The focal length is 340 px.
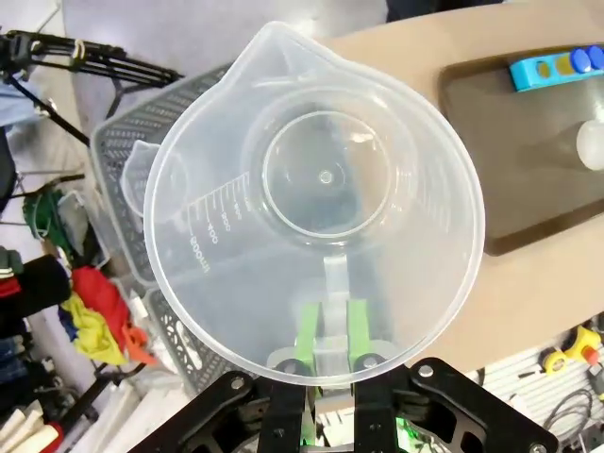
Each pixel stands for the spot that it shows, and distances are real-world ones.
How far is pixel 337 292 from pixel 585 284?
61.6 cm

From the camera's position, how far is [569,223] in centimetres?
43.8

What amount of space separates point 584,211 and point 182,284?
610 mm

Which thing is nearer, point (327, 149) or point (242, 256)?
point (242, 256)

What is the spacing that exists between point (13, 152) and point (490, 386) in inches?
99.21

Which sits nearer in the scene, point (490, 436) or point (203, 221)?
point (490, 436)

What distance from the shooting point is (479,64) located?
0.406 meters

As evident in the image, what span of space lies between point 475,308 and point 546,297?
0.487ft

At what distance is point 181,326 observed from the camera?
47.6 centimetres

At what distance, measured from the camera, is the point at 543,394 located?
0.688m

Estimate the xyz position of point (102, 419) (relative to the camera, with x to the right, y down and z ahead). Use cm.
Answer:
(-106.6, 99.1, 139.3)

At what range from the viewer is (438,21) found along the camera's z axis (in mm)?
418

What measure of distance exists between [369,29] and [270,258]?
430 mm

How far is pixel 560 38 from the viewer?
0.391m

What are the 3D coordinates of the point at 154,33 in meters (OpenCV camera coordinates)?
(-0.706, -0.932, 1.317)

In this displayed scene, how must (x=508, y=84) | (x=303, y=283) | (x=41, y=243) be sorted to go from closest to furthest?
(x=303, y=283) → (x=508, y=84) → (x=41, y=243)

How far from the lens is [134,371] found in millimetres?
1548

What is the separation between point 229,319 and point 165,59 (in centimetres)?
159.7

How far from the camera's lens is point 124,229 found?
409 mm

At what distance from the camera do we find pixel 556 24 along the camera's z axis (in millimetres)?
385

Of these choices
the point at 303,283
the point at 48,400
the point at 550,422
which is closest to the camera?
the point at 303,283

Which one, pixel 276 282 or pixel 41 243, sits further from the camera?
pixel 41 243

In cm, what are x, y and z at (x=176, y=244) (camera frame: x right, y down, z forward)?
(-4.3, 0.4, 10.9)
